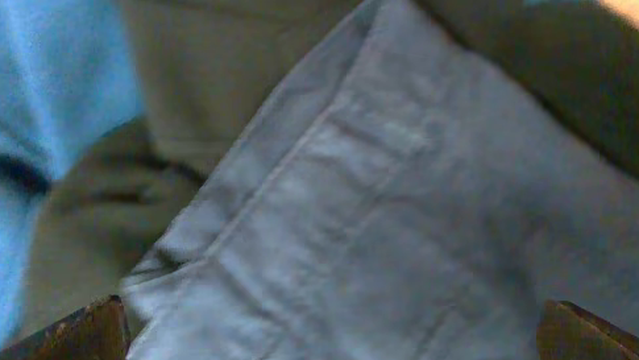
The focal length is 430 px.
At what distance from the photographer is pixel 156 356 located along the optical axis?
161mm

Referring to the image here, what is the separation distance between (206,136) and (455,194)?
114 millimetres

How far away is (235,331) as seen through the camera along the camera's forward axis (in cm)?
16.8

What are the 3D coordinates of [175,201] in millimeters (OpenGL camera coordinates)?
(-57, -8, -175)

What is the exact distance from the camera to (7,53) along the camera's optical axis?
0.576ft

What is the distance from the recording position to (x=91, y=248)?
0.167 m

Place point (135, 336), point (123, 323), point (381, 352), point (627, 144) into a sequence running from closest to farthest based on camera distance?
point (123, 323) → point (135, 336) → point (381, 352) → point (627, 144)

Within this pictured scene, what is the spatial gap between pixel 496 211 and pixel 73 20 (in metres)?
0.200

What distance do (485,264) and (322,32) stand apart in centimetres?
12.9

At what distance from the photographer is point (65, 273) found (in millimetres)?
165

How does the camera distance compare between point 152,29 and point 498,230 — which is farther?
point 498,230

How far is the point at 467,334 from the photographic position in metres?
0.187

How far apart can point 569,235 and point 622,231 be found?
0.026 m

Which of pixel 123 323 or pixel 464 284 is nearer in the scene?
pixel 123 323

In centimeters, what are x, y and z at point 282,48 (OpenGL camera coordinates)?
(-1.6, 5.8, -18.6)

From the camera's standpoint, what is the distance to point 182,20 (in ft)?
0.587

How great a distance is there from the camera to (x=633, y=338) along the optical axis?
7.1 cm

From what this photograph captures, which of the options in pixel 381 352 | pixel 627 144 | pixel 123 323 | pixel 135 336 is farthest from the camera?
pixel 627 144

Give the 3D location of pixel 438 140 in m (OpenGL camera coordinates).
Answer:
(0.054, 0.018, -0.192)

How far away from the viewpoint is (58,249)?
166 mm

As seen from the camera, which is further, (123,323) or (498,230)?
(498,230)

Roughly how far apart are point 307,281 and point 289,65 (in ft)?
0.303

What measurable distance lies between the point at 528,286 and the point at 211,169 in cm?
15.3
